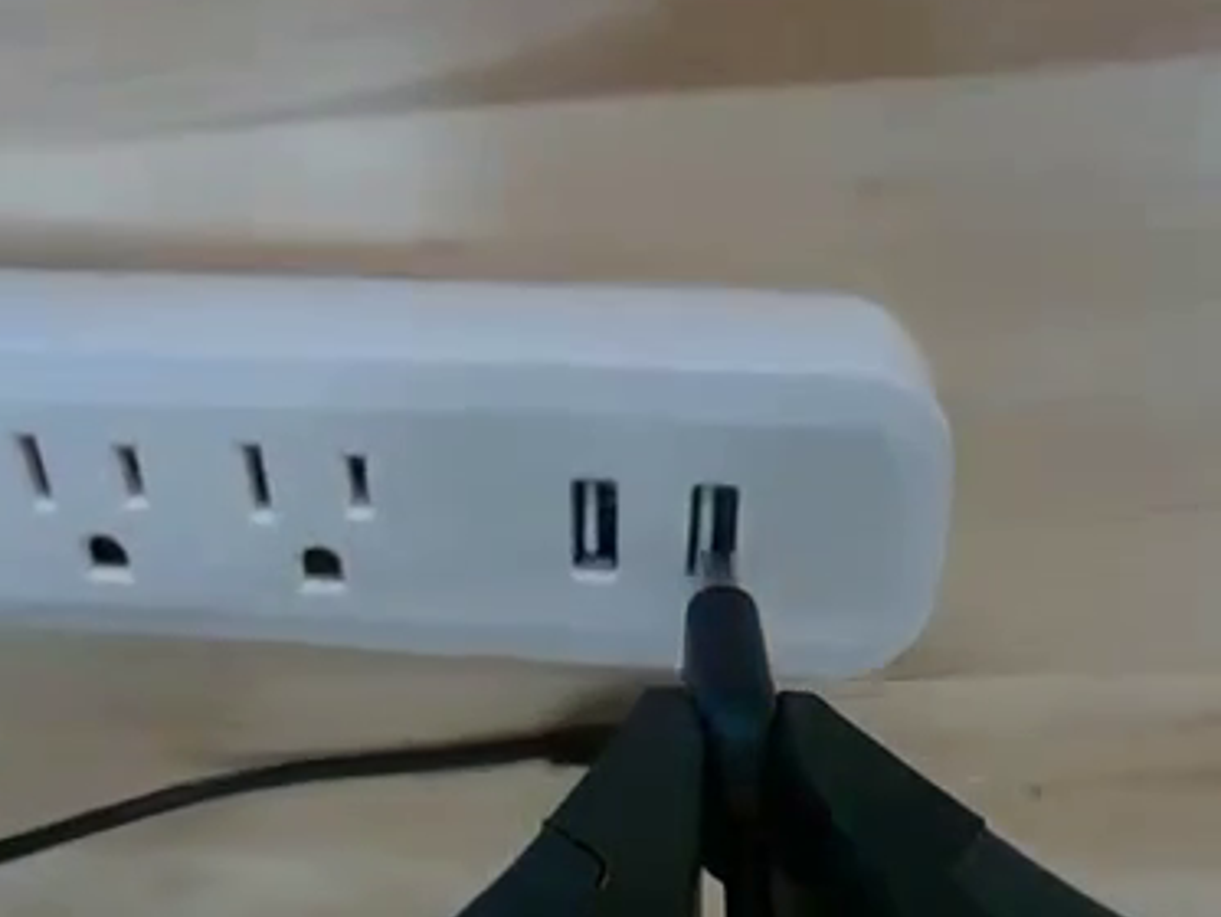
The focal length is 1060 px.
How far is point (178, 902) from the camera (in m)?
0.21
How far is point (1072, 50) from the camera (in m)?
0.12
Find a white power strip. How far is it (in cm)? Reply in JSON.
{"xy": [319, 460], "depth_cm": 12.8}
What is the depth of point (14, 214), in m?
0.14
